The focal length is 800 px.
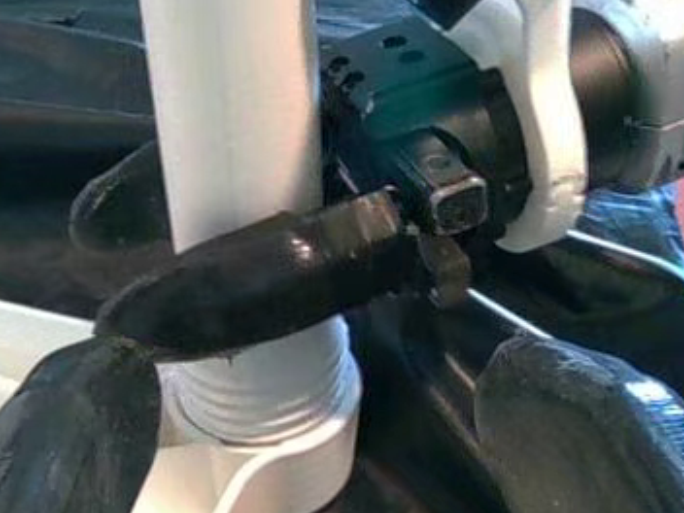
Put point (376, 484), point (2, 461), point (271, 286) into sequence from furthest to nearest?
point (376, 484) → point (271, 286) → point (2, 461)

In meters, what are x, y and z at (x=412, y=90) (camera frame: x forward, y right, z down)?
(0.186, 0.016, -0.038)

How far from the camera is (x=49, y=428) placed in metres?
0.070

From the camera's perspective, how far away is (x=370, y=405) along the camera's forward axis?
24.5 centimetres

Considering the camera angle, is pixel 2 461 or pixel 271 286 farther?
pixel 271 286

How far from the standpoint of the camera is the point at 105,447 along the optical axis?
76 mm

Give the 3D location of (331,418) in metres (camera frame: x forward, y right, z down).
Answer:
(0.215, -0.003, 0.044)

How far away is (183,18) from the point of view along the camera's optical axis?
163 millimetres

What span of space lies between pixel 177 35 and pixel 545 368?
11.2cm

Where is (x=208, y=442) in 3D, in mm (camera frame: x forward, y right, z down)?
(211, -36, 50)

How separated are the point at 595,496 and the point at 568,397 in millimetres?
10

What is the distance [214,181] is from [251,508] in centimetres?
8.7

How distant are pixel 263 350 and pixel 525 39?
0.307 feet

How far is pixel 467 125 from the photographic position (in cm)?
18.2

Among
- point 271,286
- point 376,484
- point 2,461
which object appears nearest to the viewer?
point 2,461

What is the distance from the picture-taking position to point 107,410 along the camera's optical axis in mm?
78

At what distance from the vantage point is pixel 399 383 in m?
0.249

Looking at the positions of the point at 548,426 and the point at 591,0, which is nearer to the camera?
the point at 548,426

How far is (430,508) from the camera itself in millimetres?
219

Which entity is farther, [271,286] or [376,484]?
[376,484]

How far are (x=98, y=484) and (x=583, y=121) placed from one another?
0.157 m

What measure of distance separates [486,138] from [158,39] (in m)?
0.075

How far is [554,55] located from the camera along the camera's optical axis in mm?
176
